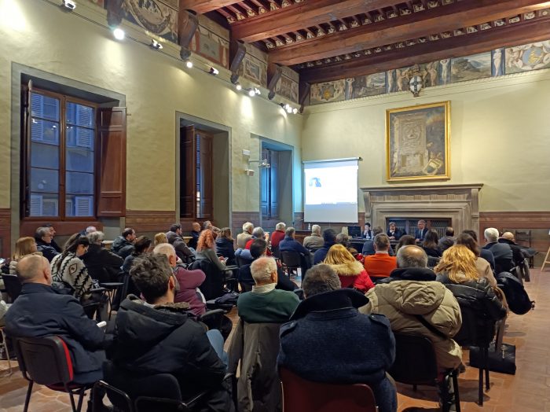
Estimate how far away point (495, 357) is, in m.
3.541
